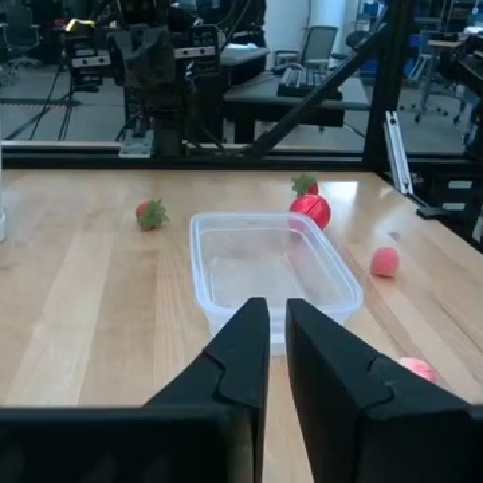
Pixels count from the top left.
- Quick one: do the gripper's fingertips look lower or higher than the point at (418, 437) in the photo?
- higher
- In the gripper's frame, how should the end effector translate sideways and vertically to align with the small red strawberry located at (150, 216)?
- 11.3 cm to the left / 8.3 cm down
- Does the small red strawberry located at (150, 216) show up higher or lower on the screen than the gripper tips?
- higher
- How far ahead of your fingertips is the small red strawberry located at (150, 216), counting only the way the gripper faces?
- 38.2 cm
